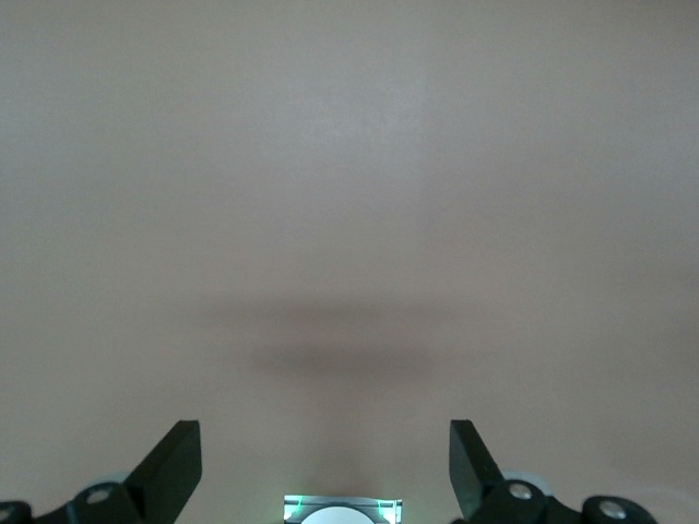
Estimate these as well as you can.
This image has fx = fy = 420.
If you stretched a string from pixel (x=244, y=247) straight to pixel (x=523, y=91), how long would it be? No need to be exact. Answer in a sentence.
The vector from pixel (x=244, y=247) to pixel (x=523, y=91) has a length of 18in.
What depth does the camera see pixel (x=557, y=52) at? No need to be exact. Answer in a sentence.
From the lens, pixel (x=557, y=52) is about 23in away.
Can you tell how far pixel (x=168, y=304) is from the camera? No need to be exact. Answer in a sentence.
The distance between the camera and pixel (x=168, y=304) comes out to 25in.
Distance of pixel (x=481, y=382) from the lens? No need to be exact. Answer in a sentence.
The image puts pixel (x=481, y=382) at a depth of 26in.
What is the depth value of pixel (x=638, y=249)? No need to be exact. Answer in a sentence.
The range from the camera to pixel (x=638, y=249) is 24in.
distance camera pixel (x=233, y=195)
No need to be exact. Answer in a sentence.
From the lens, pixel (x=233, y=195) is about 24in away.
